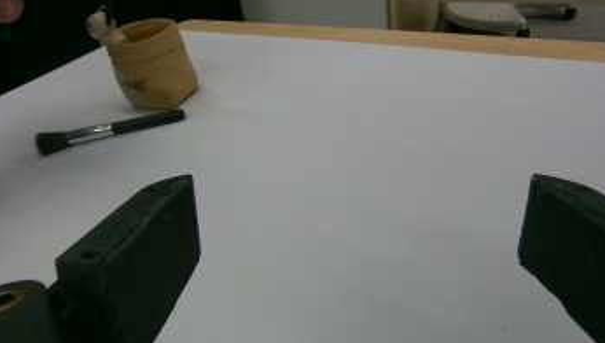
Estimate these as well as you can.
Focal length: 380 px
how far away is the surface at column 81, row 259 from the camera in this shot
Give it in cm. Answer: 6.2cm
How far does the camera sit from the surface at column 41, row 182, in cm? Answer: 35.6cm
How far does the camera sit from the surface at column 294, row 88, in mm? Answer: 410mm
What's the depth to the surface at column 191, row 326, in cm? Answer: 21.4cm
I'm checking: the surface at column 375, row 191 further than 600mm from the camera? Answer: No
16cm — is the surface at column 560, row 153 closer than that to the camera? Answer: No
